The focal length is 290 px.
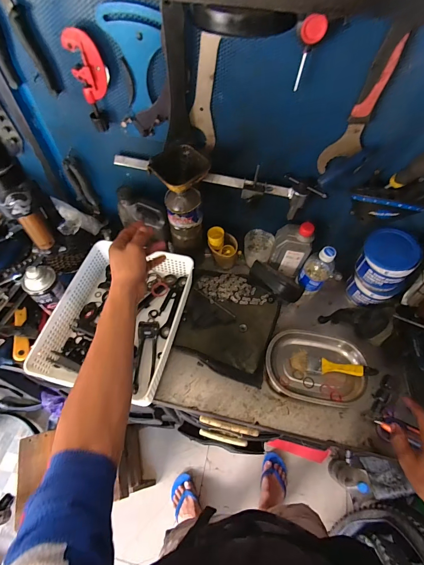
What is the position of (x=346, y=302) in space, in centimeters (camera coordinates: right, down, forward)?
(34.1, 5.0, 74.7)

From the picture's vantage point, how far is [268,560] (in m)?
0.34

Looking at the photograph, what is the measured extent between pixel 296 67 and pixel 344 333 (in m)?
0.55

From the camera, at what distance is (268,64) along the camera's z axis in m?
0.43

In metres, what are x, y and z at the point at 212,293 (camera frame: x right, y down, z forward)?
(0.002, 0.027, 0.735)

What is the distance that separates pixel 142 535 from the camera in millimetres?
1156

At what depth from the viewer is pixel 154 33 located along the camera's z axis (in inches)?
16.78

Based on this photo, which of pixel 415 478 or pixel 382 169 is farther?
pixel 382 169

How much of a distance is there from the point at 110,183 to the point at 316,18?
0.50 meters

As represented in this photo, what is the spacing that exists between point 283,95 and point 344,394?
587mm

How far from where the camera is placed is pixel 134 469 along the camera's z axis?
109.7 cm

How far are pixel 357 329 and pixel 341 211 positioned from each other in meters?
0.28

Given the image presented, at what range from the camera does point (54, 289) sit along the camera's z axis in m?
0.60

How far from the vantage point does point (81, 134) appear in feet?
1.99

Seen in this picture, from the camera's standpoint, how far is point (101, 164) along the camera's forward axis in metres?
0.65

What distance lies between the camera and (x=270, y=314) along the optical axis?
719 mm

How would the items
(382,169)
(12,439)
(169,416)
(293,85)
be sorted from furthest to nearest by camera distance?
(12,439), (169,416), (382,169), (293,85)

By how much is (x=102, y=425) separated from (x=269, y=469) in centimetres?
111.7

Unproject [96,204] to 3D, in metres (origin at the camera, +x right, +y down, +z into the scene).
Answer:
(-0.292, -0.196, 0.741)

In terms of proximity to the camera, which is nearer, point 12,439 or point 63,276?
point 63,276

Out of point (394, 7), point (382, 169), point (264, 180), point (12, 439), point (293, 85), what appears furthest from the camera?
point (12, 439)

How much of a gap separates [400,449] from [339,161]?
1.617 feet

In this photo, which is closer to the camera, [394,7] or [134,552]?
[394,7]
